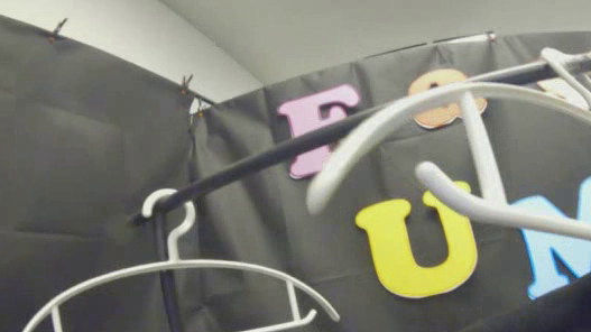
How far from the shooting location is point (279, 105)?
4.364ft

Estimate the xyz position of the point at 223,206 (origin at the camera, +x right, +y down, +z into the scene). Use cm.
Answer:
(-25.0, 15.4, 122.2)

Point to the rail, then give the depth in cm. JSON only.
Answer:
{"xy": [293, 148], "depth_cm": 33.0}

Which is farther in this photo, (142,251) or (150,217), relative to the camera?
(142,251)

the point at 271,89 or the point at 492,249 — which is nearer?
the point at 492,249

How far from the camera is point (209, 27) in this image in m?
2.18

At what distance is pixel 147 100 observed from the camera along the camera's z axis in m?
1.24

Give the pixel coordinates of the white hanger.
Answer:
[508,155]

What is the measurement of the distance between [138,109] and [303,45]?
5.250ft

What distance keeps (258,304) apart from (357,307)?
0.30 meters

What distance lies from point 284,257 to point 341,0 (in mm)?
1918

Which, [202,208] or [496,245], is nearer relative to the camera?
[496,245]

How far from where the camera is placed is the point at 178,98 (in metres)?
1.42

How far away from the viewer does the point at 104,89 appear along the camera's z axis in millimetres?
1064

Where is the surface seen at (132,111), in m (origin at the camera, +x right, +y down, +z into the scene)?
(-0.557, -0.236, 1.147)

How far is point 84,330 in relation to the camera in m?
0.65

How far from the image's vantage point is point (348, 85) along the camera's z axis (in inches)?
49.37

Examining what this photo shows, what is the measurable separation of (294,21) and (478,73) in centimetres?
152.2

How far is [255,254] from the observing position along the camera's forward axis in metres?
1.11
